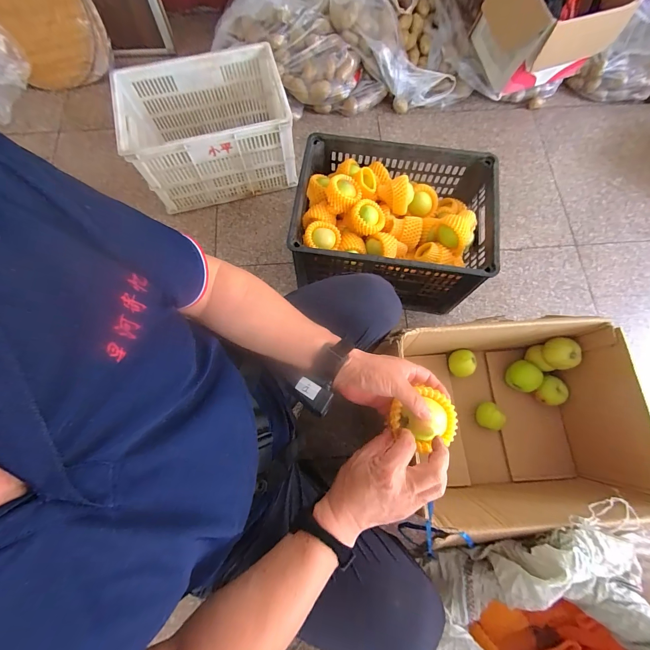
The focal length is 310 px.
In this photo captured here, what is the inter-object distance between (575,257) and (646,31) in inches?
41.78

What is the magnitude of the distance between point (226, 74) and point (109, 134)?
58.0 cm

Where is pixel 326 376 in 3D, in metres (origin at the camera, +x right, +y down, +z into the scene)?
(0.002, 0.069, 0.414)

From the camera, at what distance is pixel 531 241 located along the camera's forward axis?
3.548ft

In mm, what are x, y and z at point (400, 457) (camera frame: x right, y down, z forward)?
(89, 155, 363)

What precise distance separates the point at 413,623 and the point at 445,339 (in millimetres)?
434

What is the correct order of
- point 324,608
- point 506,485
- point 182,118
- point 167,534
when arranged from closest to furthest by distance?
point 167,534 → point 324,608 → point 506,485 → point 182,118

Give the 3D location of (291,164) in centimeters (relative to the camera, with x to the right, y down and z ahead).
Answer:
(-11.2, -53.7, 103.7)

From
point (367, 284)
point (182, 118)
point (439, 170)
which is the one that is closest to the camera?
point (367, 284)

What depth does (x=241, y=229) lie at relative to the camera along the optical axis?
1088 millimetres

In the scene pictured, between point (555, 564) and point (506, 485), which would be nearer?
point (555, 564)

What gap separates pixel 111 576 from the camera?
193mm

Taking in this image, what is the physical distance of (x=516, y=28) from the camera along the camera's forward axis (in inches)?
39.91

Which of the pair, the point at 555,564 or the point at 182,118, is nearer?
the point at 555,564

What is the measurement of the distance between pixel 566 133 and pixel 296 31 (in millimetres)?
1091

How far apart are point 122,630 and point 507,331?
0.641 meters

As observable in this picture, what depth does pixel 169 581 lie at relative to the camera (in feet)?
0.781

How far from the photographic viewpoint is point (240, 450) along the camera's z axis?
1.107ft

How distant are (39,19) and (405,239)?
155.7 cm

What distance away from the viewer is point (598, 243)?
108.3 centimetres

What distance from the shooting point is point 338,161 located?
0.882 m

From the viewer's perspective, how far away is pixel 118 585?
0.196 m

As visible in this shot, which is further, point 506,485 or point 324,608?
point 506,485
